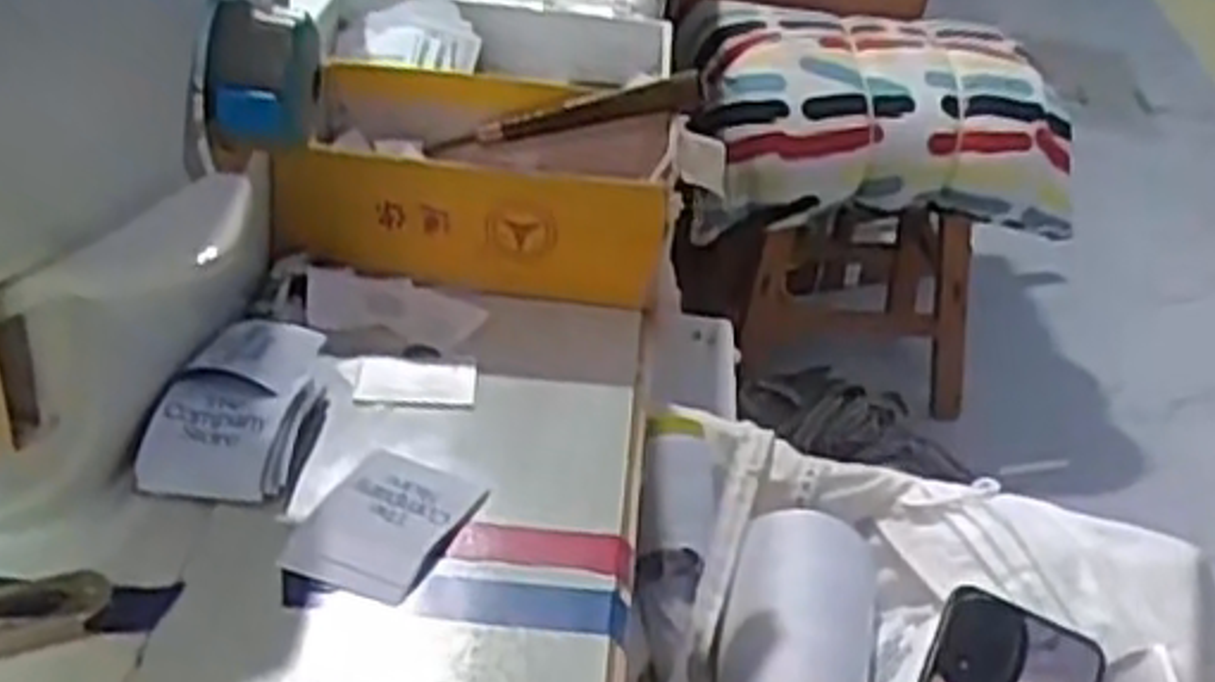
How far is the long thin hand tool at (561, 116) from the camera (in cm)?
55.8
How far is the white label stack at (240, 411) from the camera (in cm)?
42.7
